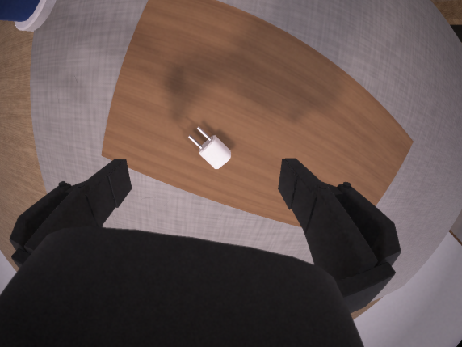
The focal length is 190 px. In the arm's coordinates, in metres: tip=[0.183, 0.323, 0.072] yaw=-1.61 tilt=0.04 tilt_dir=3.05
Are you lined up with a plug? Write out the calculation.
Plug: pixel (213, 150)
Spot straight below the gripper: (208, 135)
Gap right in the image ~ 0.005 m
Gap up in the image ~ -0.008 m
Image right, in the arm's axes = (cos(yaw), sin(yaw)) = (cos(-1.61), sin(-1.61)) = (-0.039, -0.999)
Image up, in the arm's axes = (-sin(yaw), cos(yaw)) = (0.999, -0.039)
Move = gap right * image right + gap up * image up = 0.005 * (-0.039, -0.999) + (-0.008) * (0.999, -0.039) = (-0.008, -0.005) m
Target = tip + move = (0.183, 0.323) + (-0.008, -0.005) = (0.175, 0.318) m
Length of the move = sqrt((-0.008)**2 + (-0.005)**2) = 0.009 m
Lined up (within 0.02 m)? 0.009 < 0.02, so yes
